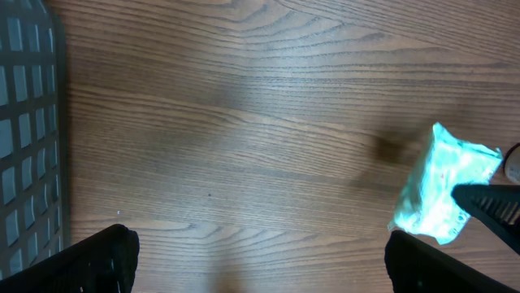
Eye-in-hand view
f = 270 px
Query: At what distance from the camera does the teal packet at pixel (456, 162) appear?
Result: 26.2 centimeters
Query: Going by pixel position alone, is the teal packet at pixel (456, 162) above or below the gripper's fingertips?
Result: above
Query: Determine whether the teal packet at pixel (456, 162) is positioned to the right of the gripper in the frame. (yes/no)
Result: yes
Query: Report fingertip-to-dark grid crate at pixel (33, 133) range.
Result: 23.0 centimeters
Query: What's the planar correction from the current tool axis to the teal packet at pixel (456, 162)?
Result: 19.6 centimeters right / 5.7 centimeters down
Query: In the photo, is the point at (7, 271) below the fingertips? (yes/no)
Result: yes
